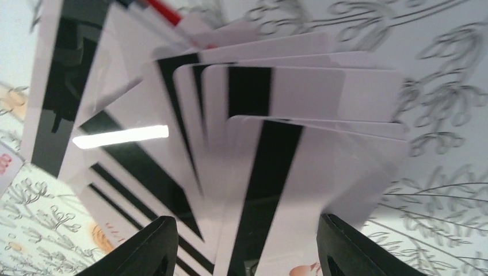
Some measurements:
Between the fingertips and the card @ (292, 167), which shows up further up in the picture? the card @ (292, 167)
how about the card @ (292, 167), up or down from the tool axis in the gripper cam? up
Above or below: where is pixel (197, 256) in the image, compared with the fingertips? below
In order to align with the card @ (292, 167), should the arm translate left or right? right
